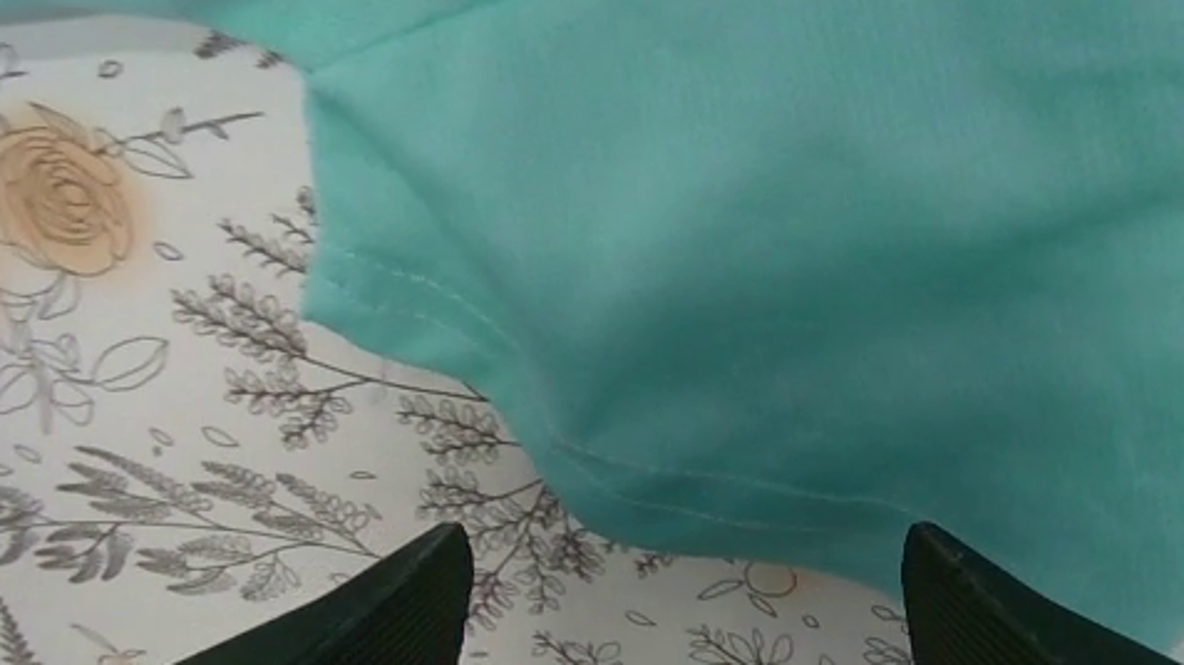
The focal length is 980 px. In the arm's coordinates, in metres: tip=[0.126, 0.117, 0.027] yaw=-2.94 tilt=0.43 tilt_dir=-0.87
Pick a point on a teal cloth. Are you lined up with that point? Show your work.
Teal cloth: at (1004, 177)
Where the gripper would land: (703, 501)
Offset right in the image ≈ 0.040 m
Offset up in the image ≈ 0.055 m
Image right, in the arm's axes = (cos(yaw), sin(yaw)) = (cos(-2.94), sin(-2.94)) = (-0.980, -0.200)
Image up, in the arm's axes = (-sin(yaw), cos(yaw)) = (0.200, -0.980)
Move = offset right × image right + offset up × image up = 0.040 × (-0.980, -0.200) + 0.055 × (0.200, -0.980) = (-0.028, -0.062) m
Goal = tip + move = (0.126, 0.117) + (-0.028, -0.062) = (0.098, 0.055) m
Distance to move = √((-0.028)² + (-0.062)²) = 0.068 m
Lined up (within 0.02 m)? 0.068 ≥ 0.02, so no
